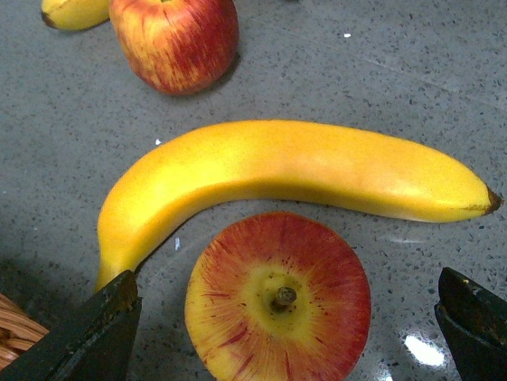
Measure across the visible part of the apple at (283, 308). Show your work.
Actual size: about 6.2 cm
Edges: (188, 285), (369, 330)
Size in pixels = sqrt((369 - 188)^2 + (330 - 285)^2) = 187 px
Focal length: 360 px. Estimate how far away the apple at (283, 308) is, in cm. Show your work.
Distance from the camera = focal length * actual size / size in pixels = 360 * 6.2 / 187 = 11.9 cm
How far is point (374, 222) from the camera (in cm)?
18.1
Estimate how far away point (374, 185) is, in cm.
15.7
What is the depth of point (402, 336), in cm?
16.0
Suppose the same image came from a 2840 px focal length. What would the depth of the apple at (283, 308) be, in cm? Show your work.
Distance from the camera = focal length * actual size / size in pixels = 2840 * 6.2 / 187 = 94.2 cm
